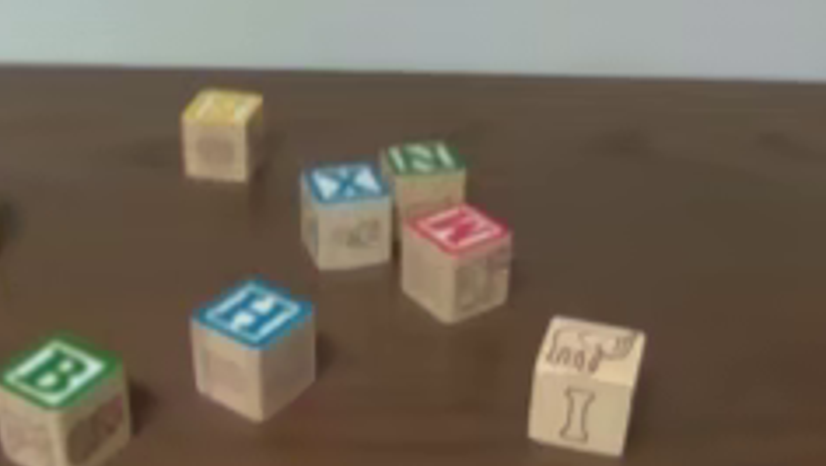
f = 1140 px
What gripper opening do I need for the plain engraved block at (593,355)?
~29 millimeters
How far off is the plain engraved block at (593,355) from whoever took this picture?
~350 millimeters
